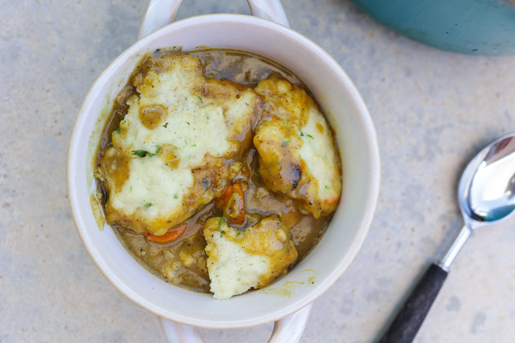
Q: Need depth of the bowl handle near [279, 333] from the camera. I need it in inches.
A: 9.5
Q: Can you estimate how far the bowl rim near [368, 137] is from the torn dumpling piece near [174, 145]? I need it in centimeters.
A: 8.8
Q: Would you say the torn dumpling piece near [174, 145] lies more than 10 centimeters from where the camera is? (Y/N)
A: Y
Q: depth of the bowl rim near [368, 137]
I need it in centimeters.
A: 23.2
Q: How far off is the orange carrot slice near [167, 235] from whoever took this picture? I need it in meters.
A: 0.250
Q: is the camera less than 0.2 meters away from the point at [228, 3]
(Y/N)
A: N
